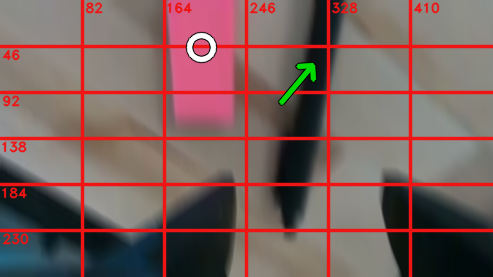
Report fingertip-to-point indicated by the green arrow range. 4.5 cm.
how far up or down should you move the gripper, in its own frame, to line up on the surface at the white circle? 3.8 cm up.
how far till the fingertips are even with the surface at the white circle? 3.1 cm.
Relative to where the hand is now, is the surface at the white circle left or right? Left.
